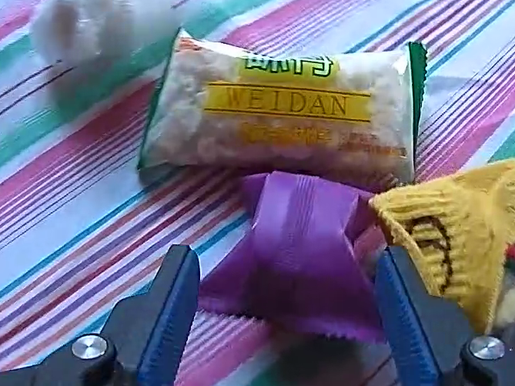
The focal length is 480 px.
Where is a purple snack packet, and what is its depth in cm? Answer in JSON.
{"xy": [295, 268], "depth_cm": 12.7}
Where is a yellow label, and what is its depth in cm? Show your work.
Pixel: (226, 98)
Endpoints: (206, 95), (369, 106)
Span in the image = sqrt((369 - 206)^2 + (106 - 95)^2) = 163 px
Real span: about 5.8 cm
Depth = focal length * real span / span in the image = 480 * 5.8 / 163 = 17.1 cm
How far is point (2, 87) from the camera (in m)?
0.184
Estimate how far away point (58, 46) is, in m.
0.172
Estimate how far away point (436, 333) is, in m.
0.077
